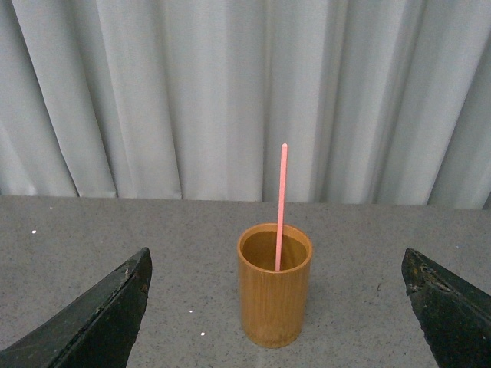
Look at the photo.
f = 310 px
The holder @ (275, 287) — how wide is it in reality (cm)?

7.5 centimetres.

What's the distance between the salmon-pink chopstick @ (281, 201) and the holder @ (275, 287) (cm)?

9.9 centimetres.

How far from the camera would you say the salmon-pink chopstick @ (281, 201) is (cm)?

36.1 centimetres.

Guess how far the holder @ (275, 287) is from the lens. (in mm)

313 millimetres.

